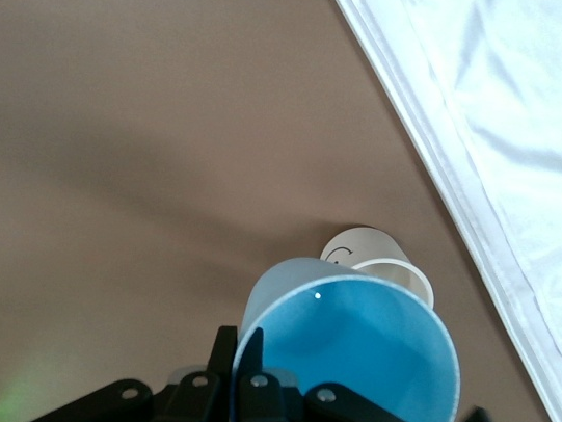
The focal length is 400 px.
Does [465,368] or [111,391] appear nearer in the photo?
[111,391]

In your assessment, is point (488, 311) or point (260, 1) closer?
point (260, 1)

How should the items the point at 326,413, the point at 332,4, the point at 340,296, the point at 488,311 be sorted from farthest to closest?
1. the point at 488,311
2. the point at 332,4
3. the point at 340,296
4. the point at 326,413

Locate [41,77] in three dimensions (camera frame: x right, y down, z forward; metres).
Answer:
(-0.225, -0.125, 0.364)

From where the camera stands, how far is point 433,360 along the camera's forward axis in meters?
0.163

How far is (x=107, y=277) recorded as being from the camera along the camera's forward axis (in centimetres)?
42.8

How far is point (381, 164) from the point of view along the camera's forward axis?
402mm

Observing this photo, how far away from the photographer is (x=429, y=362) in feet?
0.542

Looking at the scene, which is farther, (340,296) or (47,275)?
(47,275)

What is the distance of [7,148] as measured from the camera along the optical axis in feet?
1.261

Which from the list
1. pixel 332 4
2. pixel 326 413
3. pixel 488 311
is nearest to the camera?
pixel 326 413

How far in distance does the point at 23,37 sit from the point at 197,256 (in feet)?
0.859

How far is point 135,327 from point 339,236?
250mm

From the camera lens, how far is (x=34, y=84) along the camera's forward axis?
366mm

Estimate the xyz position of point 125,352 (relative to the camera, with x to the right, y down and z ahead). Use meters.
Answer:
(-0.180, 0.164, 0.456)

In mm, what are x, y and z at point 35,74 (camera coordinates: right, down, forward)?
(-229, -128, 363)

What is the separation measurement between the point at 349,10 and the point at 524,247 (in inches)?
11.78

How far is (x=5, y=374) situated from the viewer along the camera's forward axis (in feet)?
1.518

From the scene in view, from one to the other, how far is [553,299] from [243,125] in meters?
0.384

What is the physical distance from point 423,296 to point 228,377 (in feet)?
0.898

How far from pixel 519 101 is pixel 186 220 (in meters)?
0.340

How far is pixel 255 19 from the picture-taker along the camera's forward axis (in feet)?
1.172

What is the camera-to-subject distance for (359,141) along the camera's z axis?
15.56 inches
